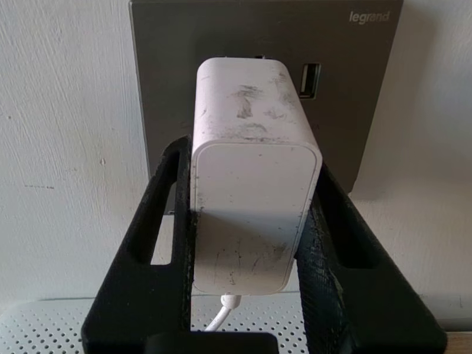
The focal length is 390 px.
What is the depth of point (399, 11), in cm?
13.2
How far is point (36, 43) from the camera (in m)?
0.146
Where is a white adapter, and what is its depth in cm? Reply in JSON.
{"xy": [256, 154], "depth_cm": 8.9}
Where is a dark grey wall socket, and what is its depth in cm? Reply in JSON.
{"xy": [325, 33], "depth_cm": 13.5}
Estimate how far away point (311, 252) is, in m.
0.093
